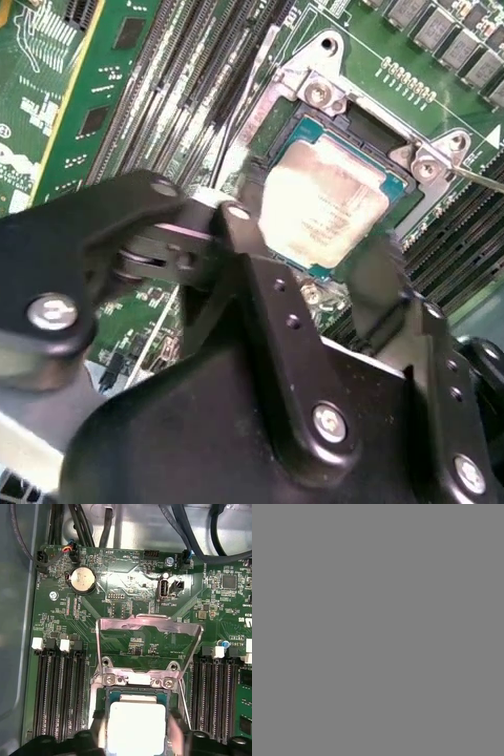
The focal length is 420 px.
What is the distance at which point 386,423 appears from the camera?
0.246ft

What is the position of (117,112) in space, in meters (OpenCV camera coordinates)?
(-0.045, -0.047, 0.143)

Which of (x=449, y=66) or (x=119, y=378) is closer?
(x=449, y=66)

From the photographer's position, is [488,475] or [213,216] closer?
[488,475]

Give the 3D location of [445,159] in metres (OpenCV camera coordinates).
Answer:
(0.067, -0.032, 0.139)

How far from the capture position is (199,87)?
0.453ft

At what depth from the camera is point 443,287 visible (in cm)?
17.2

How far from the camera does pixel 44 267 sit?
0.069 m

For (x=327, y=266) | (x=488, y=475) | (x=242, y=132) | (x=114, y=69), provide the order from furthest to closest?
(x=327, y=266) > (x=242, y=132) > (x=114, y=69) > (x=488, y=475)

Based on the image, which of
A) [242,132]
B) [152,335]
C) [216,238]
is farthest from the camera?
[152,335]

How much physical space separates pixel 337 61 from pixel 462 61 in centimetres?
3.8

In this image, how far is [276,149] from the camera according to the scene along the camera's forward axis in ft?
0.484

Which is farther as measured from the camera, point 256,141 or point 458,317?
point 458,317

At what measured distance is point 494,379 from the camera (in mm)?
99

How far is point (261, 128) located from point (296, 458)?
11.3 cm

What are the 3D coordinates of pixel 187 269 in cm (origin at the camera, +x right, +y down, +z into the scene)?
(-1.6, 0.4, 10.5)

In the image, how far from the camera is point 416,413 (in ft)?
0.254

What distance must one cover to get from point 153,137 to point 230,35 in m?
0.043

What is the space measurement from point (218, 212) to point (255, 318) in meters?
0.042

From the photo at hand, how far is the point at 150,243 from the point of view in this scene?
100 millimetres

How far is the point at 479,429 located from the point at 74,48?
0.155 m

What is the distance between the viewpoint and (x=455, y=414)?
0.248 feet
